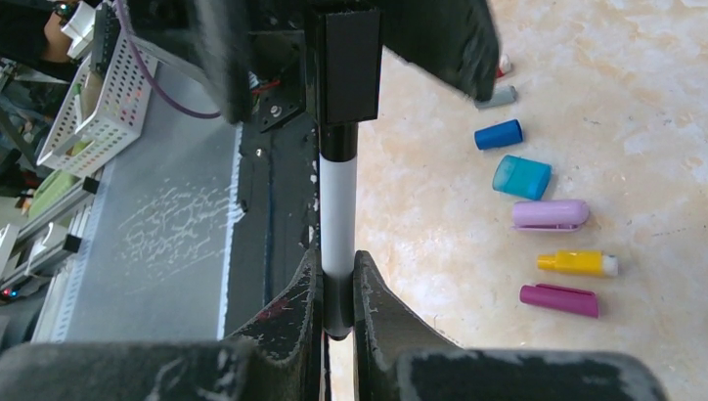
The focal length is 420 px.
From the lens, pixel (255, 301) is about 39.2 centimeters away.
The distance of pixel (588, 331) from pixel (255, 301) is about 27.4 centimeters.
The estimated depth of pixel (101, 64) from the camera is 76.9 centimeters.
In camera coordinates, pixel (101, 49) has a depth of 74.7 centimeters.
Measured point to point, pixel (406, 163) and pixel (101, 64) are 68.7 centimeters apart.
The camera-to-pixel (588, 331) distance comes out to 23.1 centimeters.
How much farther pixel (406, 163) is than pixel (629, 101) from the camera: 9.2 centimeters.
